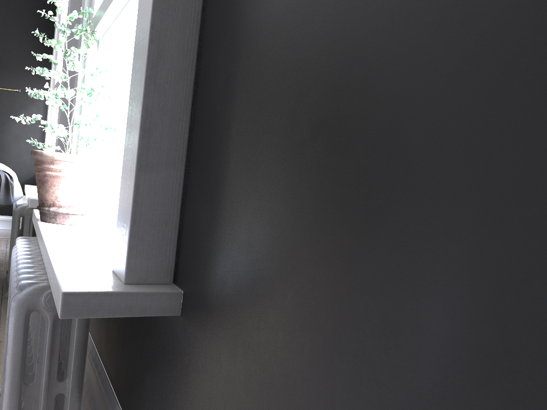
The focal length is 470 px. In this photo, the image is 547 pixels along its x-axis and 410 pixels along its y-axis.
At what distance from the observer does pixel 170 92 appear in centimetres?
126

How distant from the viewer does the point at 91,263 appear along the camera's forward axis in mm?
1465

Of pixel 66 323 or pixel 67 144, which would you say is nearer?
pixel 66 323

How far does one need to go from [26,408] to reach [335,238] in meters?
1.78

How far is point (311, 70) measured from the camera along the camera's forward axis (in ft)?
2.57

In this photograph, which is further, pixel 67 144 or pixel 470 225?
pixel 67 144

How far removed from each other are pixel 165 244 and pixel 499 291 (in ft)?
3.23

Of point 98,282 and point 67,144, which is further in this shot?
point 67,144

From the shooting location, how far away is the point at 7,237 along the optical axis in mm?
6956

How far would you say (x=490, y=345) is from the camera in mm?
459

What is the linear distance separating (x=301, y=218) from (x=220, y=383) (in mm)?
447

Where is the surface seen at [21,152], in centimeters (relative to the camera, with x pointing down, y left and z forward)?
(-90, 371, 696)

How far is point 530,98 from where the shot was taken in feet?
1.45

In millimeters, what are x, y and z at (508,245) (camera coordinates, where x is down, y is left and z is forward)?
(30, -223, 451)

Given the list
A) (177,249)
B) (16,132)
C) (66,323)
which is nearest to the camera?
(177,249)

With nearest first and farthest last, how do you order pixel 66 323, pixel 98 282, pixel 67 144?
pixel 98 282 → pixel 66 323 → pixel 67 144

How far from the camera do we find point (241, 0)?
1061mm

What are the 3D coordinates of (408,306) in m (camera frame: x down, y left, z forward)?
(0.11, -0.16, 0.56)

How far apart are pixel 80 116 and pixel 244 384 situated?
70.5 inches

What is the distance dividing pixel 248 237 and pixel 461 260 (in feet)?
1.67

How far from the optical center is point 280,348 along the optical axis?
0.80 meters

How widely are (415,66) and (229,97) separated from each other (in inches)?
22.7

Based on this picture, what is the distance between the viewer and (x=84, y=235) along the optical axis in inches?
80.4
